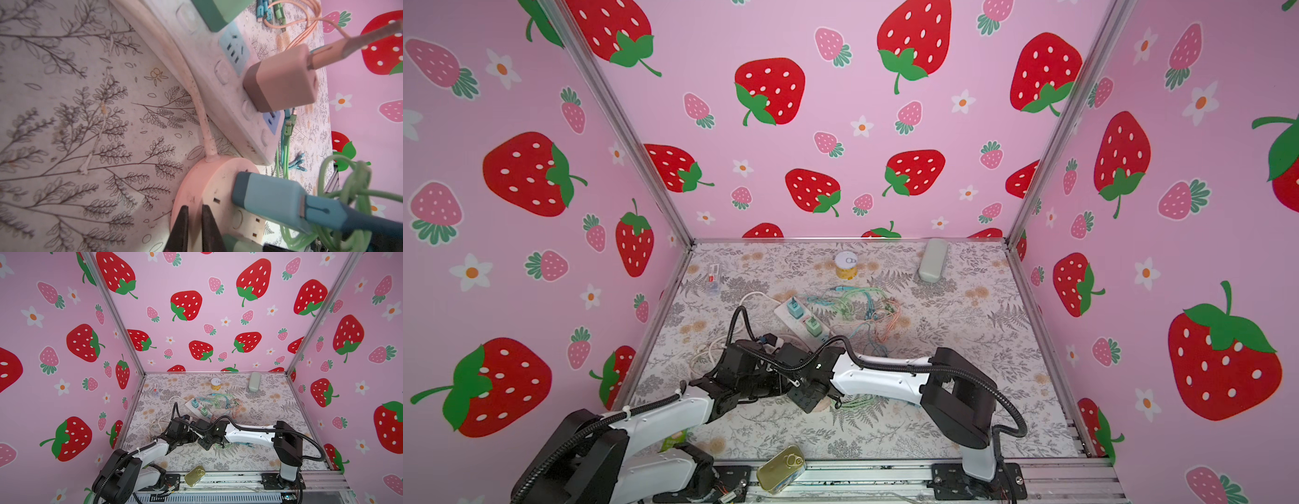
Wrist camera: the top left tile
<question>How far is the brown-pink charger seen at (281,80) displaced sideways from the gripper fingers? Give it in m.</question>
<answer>Something like 0.067 metres to the right.</answer>
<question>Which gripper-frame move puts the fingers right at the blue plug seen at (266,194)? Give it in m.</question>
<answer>The blue plug seen at (266,194) is 0.049 metres to the right, 0.009 metres up and 0.006 metres forward.</answer>
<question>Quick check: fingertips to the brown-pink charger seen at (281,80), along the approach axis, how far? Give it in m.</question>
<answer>Approximately 0.050 metres.</answer>
